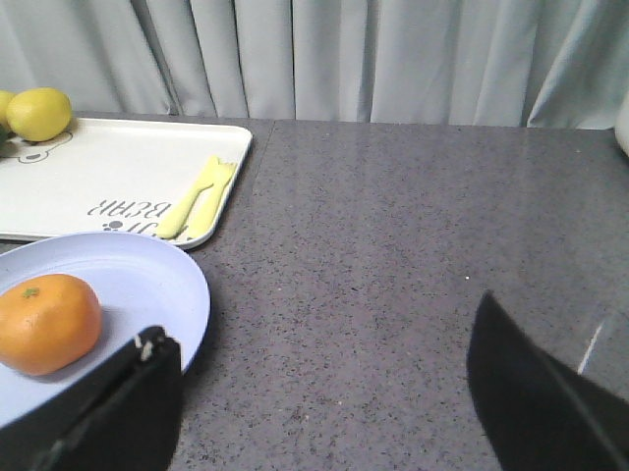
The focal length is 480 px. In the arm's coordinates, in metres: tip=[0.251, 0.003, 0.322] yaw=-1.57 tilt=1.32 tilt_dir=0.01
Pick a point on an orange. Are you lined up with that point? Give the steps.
Orange: pixel (51, 314)
Going straight down, the gripper lands: below the picture
Gap right in the picture: about -0.187 m
Gap up in the picture: about 0.162 m
Picture right, in the arm's axes = (cos(yaw), sin(yaw)) = (cos(-1.57), sin(-1.57)) = (0.001, -1.000)
Picture up, in the arm's axes = (-sin(yaw), cos(yaw)) = (1.000, 0.001)
Move = gap right * picture right + gap up * picture up = -0.187 * (0.001, -1.000) + 0.162 * (1.000, 0.001) = (0.162, 0.187) m
Target = tip + move = (0.251, 0.003) + (0.162, 0.187) = (0.413, 0.190) m
Distance to move = sqrt(0.162^2 + 0.187^2) = 0.247 m
Lined up (within 0.02 m)? 0.247 >= 0.02, so no
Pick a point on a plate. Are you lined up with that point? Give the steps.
Plate: pixel (147, 284)
Going straight down, the gripper lands: below the picture
Gap right in the picture: about -0.157 m
Gap up in the picture: about 0.247 m
Picture right, in the arm's axes = (cos(yaw), sin(yaw)) = (cos(-1.57), sin(-1.57)) = (0.001, -1.000)
Picture up, in the arm's axes = (-sin(yaw), cos(yaw)) = (1.000, 0.001)
Move = gap right * picture right + gap up * picture up = -0.157 * (0.001, -1.000) + 0.247 * (1.000, 0.001) = (0.247, 0.157) m
Target = tip + move = (0.251, 0.003) + (0.247, 0.157) = (0.498, 0.160) m
Distance to move = sqrt(0.247^2 + 0.157^2) = 0.293 m
Lined up (within 0.02 m)? 0.293 >= 0.02, so no
